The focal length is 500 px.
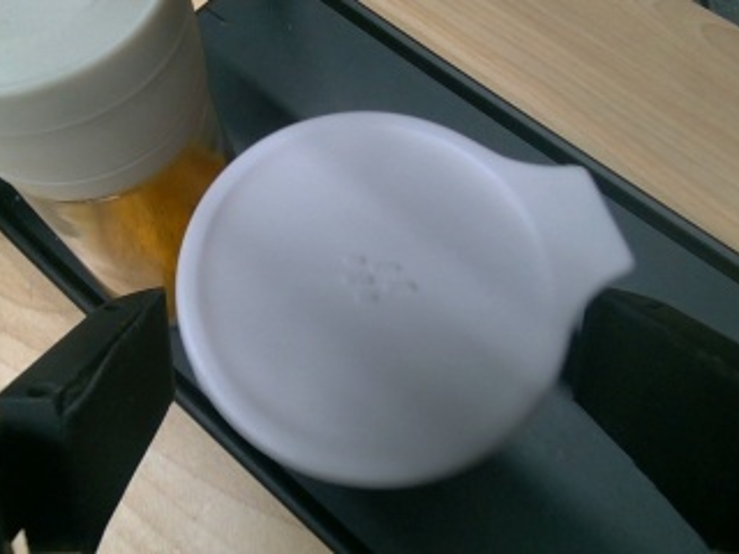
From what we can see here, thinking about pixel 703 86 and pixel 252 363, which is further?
pixel 703 86

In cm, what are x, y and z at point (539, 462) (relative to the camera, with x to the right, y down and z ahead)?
(6.4, 7.1, 19.7)

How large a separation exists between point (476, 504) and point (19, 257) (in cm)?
22.1

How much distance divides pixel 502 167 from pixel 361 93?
17.7 cm

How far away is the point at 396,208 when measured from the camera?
3.18 inches

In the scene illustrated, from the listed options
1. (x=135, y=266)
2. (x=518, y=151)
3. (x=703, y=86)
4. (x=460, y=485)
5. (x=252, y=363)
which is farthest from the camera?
(x=703, y=86)

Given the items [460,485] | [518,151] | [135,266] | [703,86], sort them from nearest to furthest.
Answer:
[135,266] → [460,485] → [518,151] → [703,86]

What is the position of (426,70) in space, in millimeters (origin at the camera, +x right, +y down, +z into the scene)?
(27, -103, 252)

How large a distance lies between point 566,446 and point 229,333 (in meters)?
0.170

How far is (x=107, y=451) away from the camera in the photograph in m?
0.068

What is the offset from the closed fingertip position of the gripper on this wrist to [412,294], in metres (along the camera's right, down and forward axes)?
(0.008, -0.004, -0.036)

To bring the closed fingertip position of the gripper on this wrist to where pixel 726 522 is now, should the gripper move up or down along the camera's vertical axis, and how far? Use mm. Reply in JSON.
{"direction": "down", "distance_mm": 25}

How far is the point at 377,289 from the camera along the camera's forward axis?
0.076 meters

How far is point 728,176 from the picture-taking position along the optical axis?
26.4cm

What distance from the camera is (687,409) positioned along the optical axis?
75 millimetres

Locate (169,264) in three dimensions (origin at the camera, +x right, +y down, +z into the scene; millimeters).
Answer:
(-61, -4, 147)

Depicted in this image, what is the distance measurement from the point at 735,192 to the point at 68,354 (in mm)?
299

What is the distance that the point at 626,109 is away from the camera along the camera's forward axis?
27.2 cm

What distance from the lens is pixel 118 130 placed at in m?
0.088

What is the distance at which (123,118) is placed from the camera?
8.7 cm

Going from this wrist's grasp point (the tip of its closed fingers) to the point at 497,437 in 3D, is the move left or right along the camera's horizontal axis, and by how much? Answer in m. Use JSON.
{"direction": "right", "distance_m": 0.019}

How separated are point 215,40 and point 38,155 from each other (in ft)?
0.622

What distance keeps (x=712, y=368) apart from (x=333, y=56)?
22.6cm

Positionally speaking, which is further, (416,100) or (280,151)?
(416,100)

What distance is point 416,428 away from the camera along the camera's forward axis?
7.0 centimetres

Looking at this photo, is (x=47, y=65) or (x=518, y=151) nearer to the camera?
(x=47, y=65)

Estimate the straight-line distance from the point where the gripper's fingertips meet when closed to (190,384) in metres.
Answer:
0.109
